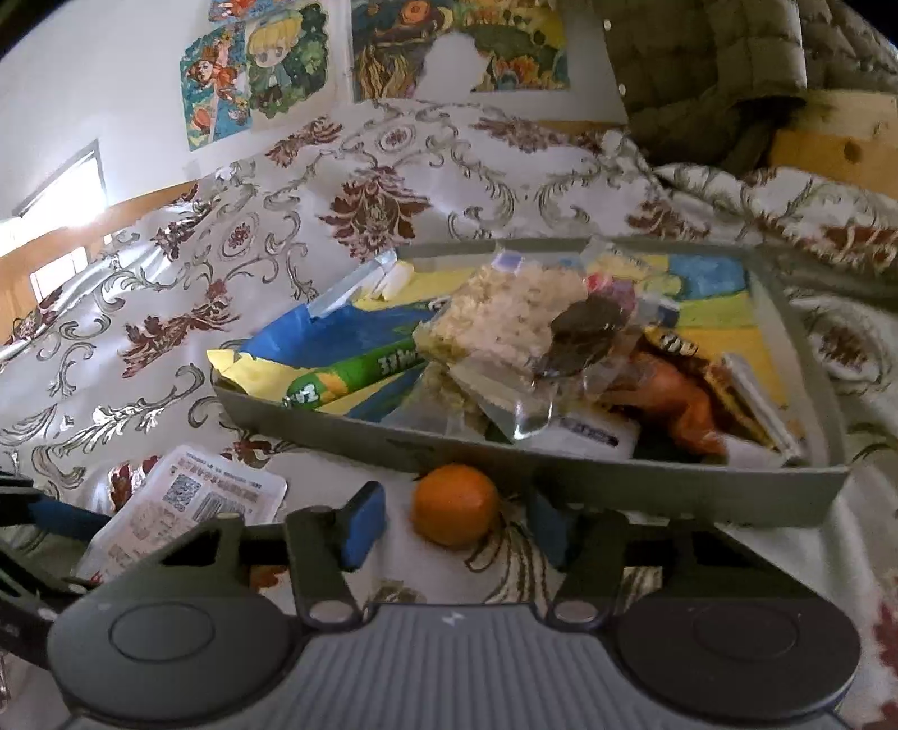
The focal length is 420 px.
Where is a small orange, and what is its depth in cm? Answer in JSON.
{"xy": [456, 500], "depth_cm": 15.3}
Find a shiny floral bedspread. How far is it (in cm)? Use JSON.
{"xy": [104, 376], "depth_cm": 29.7}
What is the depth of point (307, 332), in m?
0.32
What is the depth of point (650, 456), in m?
0.16
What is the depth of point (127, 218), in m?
0.58
